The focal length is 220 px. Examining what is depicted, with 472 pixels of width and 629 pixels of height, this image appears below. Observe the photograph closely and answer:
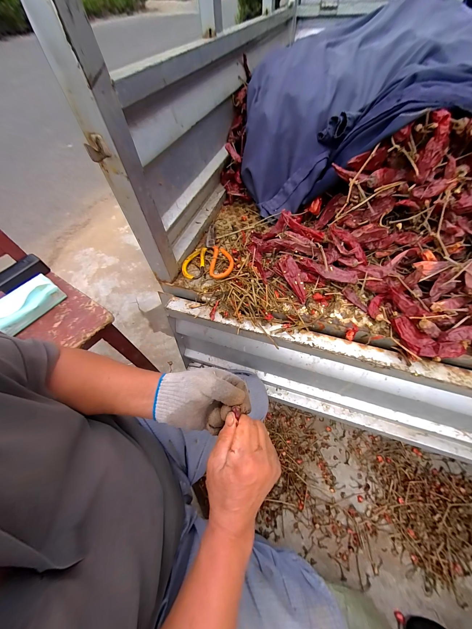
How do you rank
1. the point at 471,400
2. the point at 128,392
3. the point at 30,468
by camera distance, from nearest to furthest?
the point at 30,468
the point at 128,392
the point at 471,400

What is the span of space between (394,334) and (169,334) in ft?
3.002

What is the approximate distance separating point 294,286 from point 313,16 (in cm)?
153.3

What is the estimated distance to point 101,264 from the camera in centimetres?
143.0

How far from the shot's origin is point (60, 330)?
572mm

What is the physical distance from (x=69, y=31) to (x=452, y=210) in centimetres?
56.7

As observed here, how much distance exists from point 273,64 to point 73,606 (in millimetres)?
1095

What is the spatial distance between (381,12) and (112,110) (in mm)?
904

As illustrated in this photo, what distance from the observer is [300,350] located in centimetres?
40.9

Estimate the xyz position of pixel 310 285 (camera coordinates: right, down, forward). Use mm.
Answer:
(153, -60, 457)

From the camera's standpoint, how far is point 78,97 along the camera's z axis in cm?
23.4

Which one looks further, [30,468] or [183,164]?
[183,164]

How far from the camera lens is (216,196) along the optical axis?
2.061 ft

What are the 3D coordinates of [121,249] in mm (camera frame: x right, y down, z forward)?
(-775, -440, 1499)

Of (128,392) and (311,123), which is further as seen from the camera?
(311,123)

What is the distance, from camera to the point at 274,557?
0.371m

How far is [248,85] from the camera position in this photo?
2.052 ft

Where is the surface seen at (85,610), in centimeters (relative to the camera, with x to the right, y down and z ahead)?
(-13.1, 25.8, 19.2)

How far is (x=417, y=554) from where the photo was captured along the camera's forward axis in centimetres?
61.3

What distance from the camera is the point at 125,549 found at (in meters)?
0.249

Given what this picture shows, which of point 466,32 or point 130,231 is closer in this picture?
point 466,32

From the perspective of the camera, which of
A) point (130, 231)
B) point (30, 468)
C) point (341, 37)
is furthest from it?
point (130, 231)

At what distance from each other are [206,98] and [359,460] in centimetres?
111.3
